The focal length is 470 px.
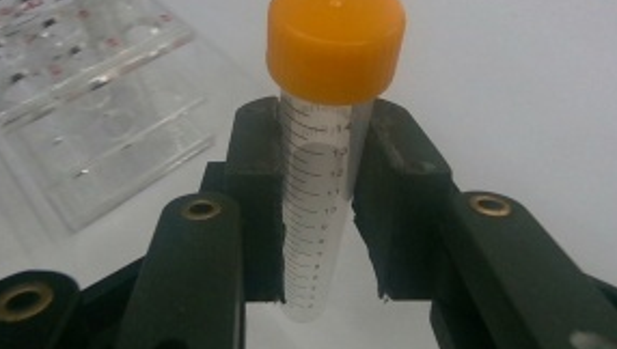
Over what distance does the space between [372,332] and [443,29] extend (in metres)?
0.200

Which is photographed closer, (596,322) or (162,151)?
(596,322)

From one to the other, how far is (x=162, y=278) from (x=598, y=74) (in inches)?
11.68

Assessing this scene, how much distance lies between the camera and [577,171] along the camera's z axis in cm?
23.7

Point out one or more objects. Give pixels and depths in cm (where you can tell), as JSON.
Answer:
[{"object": "orange-capped centrifuge tube", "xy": [324, 143], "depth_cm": 7.1}, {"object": "clear acrylic rack", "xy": [48, 57]}]

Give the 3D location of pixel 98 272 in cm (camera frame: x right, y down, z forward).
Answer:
(-8.9, 4.1, 19.7)

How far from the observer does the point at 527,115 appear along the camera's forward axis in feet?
0.845

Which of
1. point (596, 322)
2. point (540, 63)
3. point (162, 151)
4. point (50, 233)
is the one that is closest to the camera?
point (596, 322)

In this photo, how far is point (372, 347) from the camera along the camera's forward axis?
0.607ft

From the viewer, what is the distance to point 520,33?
11.72 inches

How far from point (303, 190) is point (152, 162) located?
0.533 ft

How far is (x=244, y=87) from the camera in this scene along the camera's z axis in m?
0.263

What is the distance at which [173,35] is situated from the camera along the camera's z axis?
7.10 inches

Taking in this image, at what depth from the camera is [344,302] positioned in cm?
19.5

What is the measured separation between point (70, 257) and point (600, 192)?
245mm

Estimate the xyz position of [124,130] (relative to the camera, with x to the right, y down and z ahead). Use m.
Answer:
(-0.083, -0.020, 0.206)

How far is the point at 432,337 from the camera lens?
0.188 metres

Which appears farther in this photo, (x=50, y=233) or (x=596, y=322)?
(x=50, y=233)
